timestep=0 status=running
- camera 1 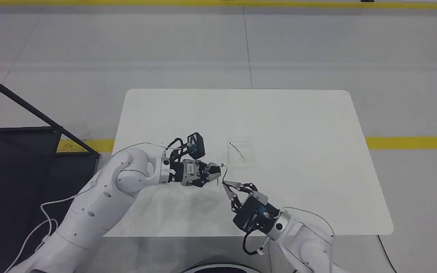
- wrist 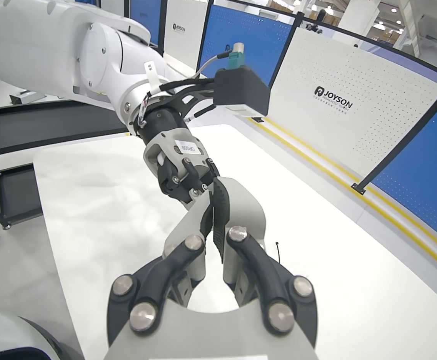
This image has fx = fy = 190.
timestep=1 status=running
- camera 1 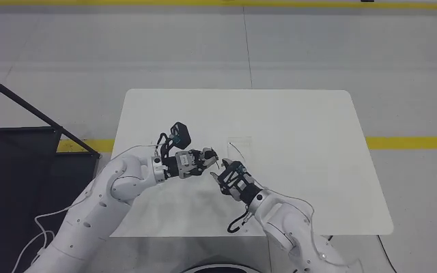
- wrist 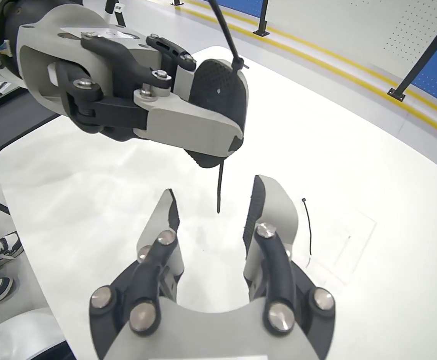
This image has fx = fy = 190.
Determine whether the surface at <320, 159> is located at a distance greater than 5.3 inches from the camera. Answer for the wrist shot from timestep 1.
Yes
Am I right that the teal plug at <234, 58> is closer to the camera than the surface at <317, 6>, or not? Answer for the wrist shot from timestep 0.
Yes
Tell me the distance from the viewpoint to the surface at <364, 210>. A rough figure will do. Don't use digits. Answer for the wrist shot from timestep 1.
Eleven inches
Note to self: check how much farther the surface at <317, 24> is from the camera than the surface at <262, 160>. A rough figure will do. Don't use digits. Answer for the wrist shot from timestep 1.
Forty inches
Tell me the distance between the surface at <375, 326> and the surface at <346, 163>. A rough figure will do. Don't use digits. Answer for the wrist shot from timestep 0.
Sixty-six inches
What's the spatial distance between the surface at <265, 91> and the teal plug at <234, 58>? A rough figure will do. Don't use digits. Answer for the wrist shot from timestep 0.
Two inches
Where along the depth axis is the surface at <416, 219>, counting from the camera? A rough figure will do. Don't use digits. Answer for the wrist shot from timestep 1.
Ten inches
